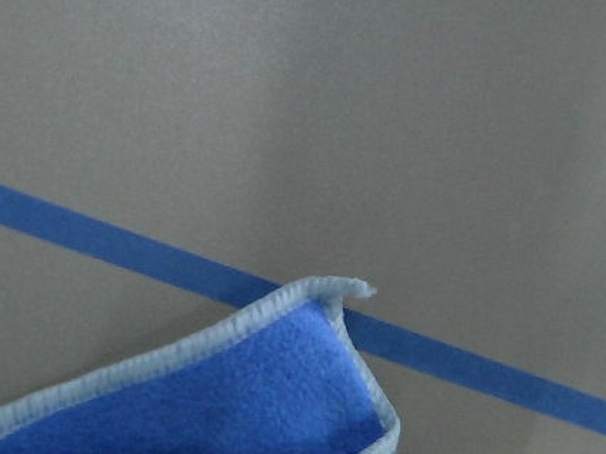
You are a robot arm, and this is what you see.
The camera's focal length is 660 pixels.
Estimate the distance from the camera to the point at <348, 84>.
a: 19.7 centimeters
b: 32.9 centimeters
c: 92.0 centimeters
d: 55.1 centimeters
a
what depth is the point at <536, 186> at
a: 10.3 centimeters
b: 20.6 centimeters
b
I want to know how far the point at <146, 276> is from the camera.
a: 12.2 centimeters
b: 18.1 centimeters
b
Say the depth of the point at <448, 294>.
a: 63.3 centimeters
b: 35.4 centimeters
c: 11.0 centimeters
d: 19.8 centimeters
d
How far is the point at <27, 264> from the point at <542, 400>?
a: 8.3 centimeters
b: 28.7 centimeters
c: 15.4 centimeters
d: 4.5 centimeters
c
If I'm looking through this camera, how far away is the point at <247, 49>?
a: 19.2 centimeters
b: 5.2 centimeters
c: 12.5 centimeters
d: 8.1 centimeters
a
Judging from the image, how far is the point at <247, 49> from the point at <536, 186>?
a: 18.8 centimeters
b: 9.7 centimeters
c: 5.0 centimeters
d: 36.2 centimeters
b
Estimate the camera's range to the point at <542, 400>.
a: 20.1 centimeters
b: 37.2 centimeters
a
